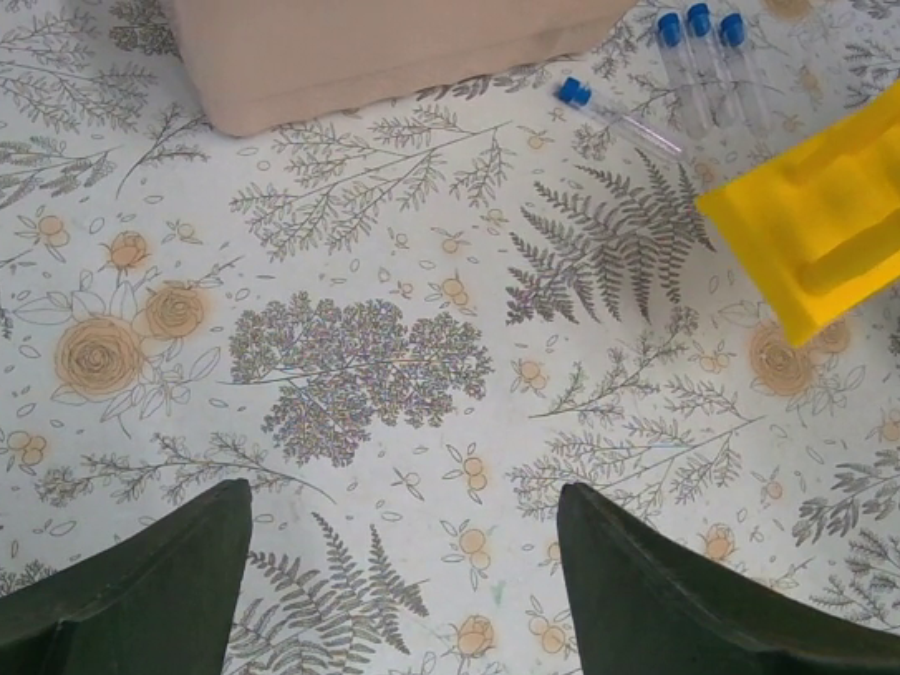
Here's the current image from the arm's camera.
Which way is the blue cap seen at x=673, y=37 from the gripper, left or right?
right
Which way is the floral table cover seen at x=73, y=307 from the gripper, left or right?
left
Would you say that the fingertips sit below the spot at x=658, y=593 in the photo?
no
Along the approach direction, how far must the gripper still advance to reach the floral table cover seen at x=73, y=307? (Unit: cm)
17.2 cm
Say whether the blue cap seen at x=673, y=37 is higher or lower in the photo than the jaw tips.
higher
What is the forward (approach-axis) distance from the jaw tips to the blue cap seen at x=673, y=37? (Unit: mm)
385 mm
